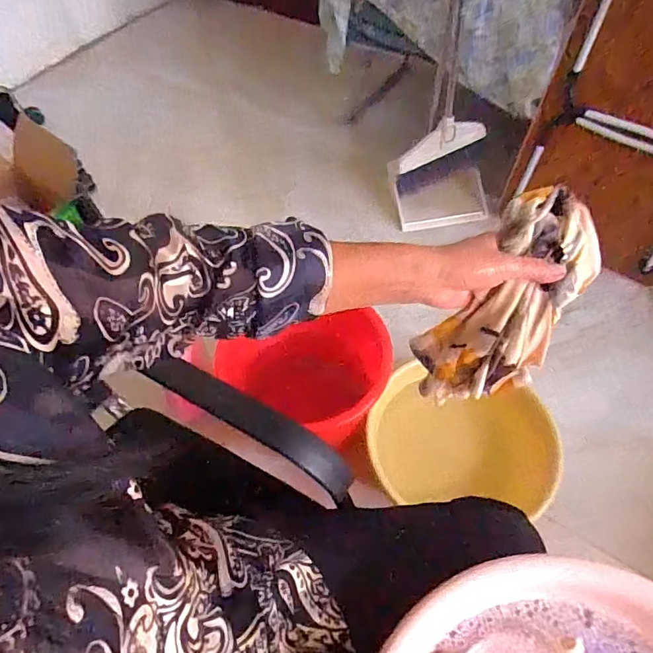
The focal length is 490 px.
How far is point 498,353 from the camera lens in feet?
1.654

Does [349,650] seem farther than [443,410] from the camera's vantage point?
No

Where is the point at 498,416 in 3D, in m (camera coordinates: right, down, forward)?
(0.349, 0.182, 0.988)

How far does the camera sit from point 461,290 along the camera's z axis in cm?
47.8

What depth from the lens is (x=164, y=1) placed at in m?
1.630

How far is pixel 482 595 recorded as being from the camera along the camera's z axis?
457 millimetres

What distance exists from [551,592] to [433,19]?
1384 millimetres

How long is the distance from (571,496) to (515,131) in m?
0.955

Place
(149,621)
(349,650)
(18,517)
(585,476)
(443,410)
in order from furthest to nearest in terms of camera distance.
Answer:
(585,476), (443,410), (349,650), (149,621), (18,517)

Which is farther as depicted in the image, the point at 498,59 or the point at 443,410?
the point at 498,59

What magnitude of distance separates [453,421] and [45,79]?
2.036 metres

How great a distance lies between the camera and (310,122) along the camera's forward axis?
1.790 m

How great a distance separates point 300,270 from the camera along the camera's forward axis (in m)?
0.411

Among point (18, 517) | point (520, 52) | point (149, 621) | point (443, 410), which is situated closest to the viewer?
point (18, 517)

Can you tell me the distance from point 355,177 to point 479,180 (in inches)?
21.88

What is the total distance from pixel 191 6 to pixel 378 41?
0.726 meters

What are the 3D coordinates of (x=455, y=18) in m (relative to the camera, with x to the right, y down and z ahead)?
(0.339, -0.810, 1.281)

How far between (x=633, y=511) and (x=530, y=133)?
3.241 ft

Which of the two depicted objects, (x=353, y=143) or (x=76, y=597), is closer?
(x=76, y=597)

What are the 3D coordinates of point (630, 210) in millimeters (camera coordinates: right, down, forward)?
(780, -298, 1250)

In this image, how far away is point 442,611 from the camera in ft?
1.457

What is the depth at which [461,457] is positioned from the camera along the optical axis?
100.9 centimetres

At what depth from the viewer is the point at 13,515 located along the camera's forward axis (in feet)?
0.636
